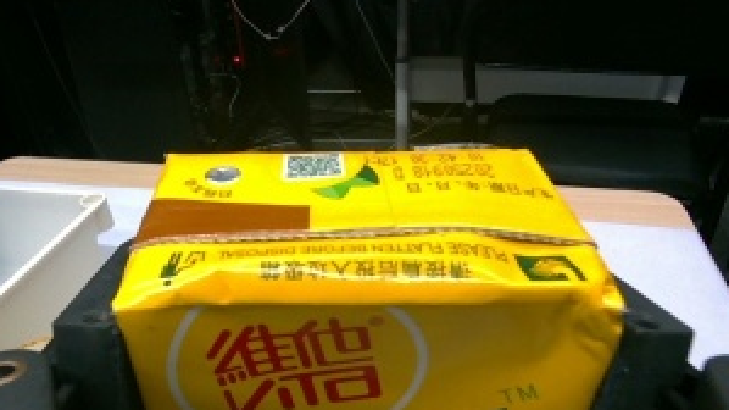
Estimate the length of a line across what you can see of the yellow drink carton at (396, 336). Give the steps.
Actual size ≈ 6.2 cm
Edge pixels: (125, 336), (620, 336)
Apparent size = 620 - 125 = 495 px
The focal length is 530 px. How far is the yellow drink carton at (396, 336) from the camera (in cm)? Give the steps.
Depth = focal length * actual size / apparent size = 530 * 6.2 / 495 = 6.6 cm
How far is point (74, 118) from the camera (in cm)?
162.8
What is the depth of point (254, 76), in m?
2.099
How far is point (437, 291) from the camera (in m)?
0.062
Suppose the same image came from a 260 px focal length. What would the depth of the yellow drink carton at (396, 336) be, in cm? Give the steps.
Depth = focal length * actual size / apparent size = 260 * 6.2 / 495 = 3.3 cm
